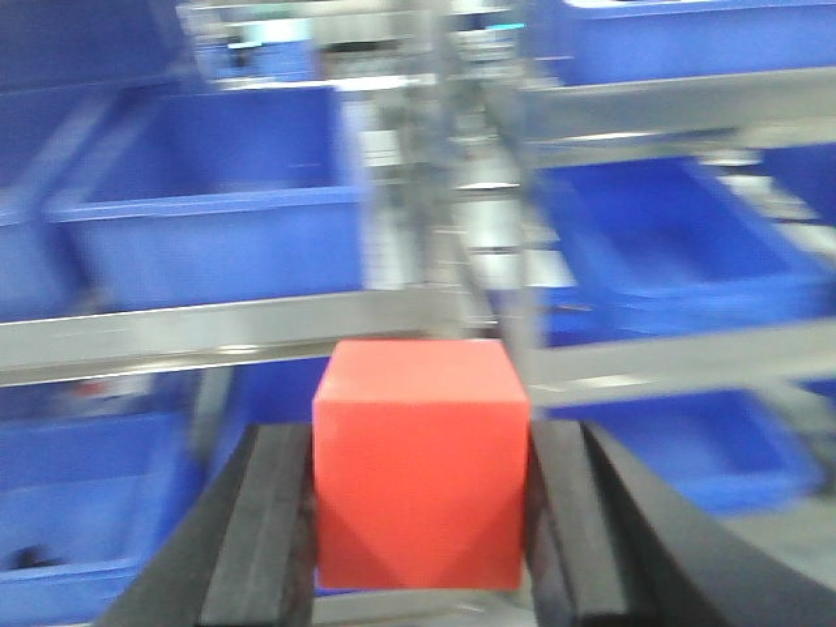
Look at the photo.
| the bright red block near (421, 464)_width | 3.4 centimetres |
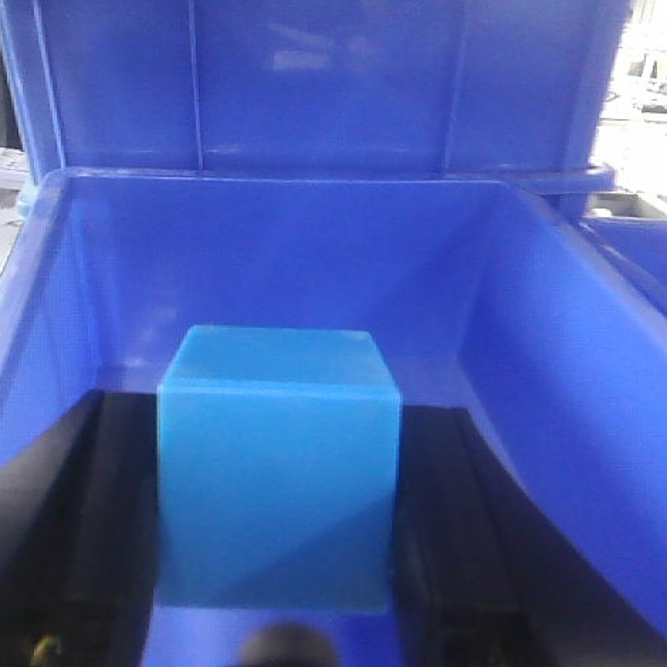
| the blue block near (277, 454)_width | 3.4 centimetres |
